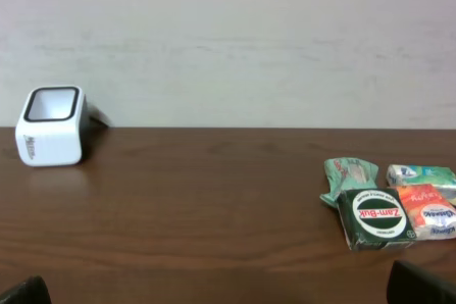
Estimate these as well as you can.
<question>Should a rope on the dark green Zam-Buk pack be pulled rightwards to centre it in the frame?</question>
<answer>No</answer>
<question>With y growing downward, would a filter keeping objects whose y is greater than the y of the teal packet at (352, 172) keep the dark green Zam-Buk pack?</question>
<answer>Yes</answer>
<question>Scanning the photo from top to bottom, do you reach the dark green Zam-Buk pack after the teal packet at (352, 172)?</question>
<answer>Yes</answer>
